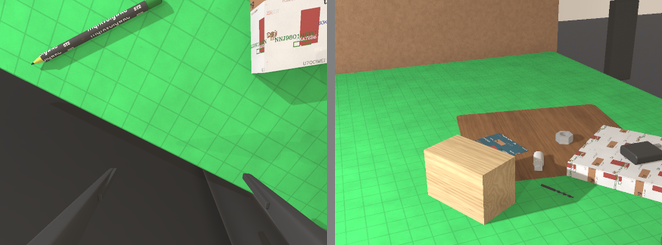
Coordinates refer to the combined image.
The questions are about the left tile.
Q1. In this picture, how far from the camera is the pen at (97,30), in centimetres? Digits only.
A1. 14.7

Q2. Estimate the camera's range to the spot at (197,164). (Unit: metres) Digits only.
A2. 0.188

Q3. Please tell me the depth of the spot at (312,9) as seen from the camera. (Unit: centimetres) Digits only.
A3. 12.6

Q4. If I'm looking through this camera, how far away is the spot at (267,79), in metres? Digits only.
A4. 0.162

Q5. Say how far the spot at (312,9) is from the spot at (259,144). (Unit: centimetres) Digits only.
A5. 12.3

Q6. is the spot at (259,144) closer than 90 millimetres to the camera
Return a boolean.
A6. False

